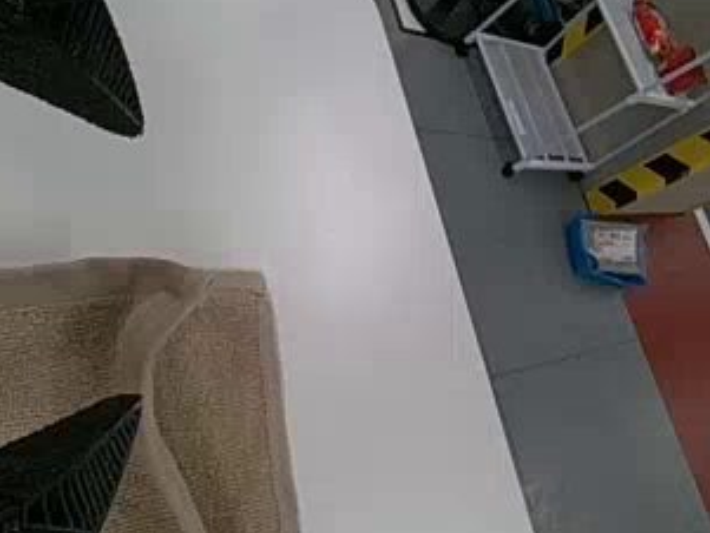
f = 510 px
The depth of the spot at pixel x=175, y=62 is 30.3cm.
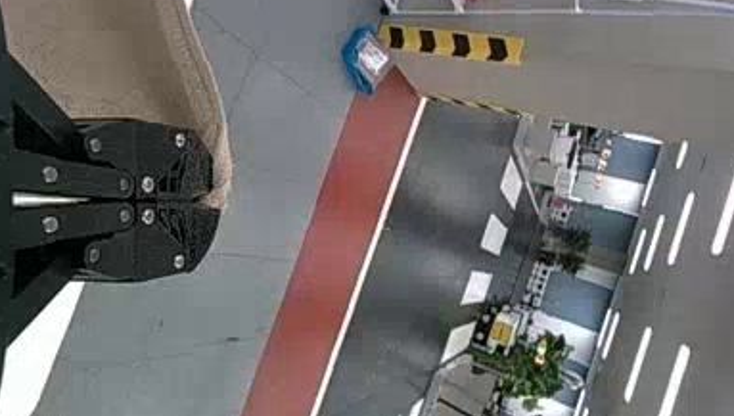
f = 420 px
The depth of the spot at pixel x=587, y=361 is 1239.3cm.
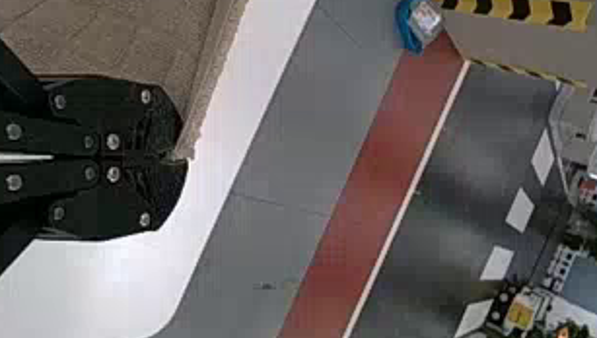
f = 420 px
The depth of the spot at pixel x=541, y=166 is 667.6cm.
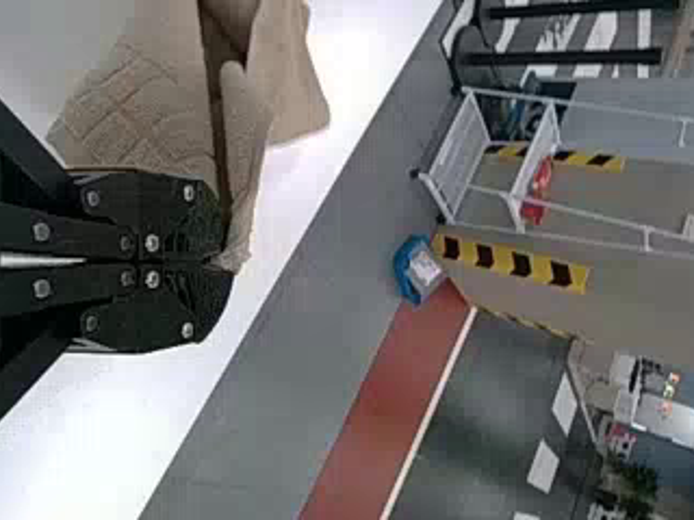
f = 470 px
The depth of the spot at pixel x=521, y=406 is 459.6cm.
